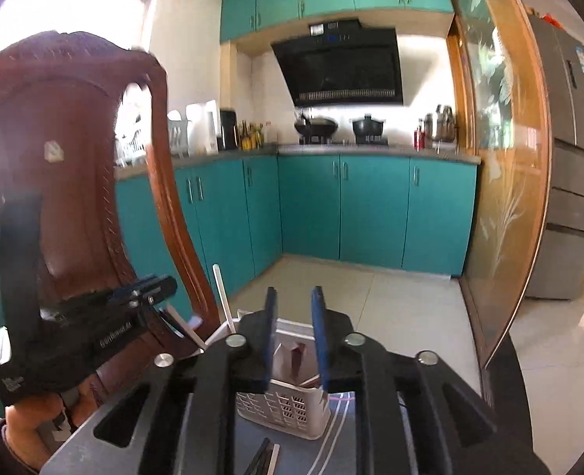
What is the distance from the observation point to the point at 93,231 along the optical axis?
0.740ft

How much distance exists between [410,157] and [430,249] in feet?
1.890

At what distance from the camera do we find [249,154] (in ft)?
4.174

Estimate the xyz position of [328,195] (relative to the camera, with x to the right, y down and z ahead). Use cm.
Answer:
(23.2, -26.4, 149.4)

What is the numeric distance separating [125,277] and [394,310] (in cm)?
121.2

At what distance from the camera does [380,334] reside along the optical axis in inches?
39.50

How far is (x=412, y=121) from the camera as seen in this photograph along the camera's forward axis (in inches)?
59.29

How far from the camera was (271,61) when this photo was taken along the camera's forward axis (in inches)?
69.78

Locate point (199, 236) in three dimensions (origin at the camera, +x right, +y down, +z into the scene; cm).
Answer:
(-41.1, -0.3, 101.9)

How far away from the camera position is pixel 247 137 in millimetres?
1864

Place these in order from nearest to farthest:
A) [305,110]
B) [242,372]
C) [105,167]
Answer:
[242,372]
[105,167]
[305,110]

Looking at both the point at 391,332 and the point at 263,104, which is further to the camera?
the point at 263,104

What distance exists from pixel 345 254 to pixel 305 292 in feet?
1.332

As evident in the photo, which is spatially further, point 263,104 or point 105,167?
point 263,104

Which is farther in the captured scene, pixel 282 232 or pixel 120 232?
pixel 282 232

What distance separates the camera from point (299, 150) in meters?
1.464

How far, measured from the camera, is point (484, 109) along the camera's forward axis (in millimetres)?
867

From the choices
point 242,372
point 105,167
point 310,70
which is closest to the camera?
point 242,372

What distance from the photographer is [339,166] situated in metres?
1.399

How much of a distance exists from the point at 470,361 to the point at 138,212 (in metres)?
1.445

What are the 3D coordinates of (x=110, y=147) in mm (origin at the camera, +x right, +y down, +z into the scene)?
(-250, -122, 242)

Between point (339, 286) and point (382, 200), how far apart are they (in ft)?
1.904

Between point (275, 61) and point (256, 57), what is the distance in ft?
0.734
